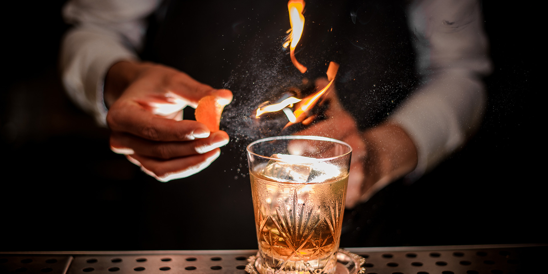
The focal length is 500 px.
- Determine the physical width of the orange peel.
- 0.8 in
- Please tell me how long the glass rim is.
- 3.3 in
- Can you estimate how far the glass rim at (301,138) is from the orange peel at (211,111)?
- 3.0 in
